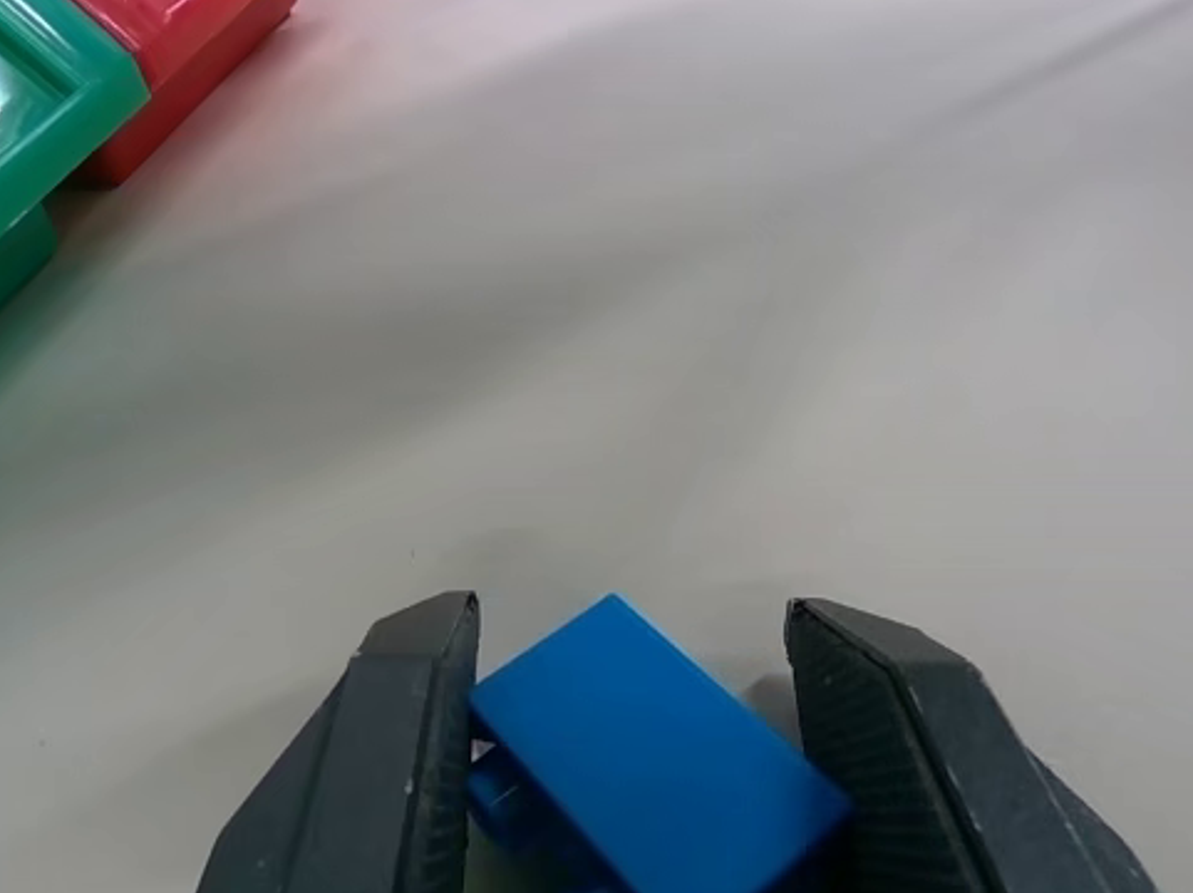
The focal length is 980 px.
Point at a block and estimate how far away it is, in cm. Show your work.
Position in the image: (658, 780)
Opposite edges: (559, 866), (721, 685)
Size in the image = √((721 − 559)² + (866 − 685)²) = 243 px
Physical size ≈ 2.3 cm
Depth = focal length × physical size / size in the image = 980 × 2.3 / 243 = 9.3 cm
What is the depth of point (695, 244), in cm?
16.9
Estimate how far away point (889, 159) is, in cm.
18.1
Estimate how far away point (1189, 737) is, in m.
0.092
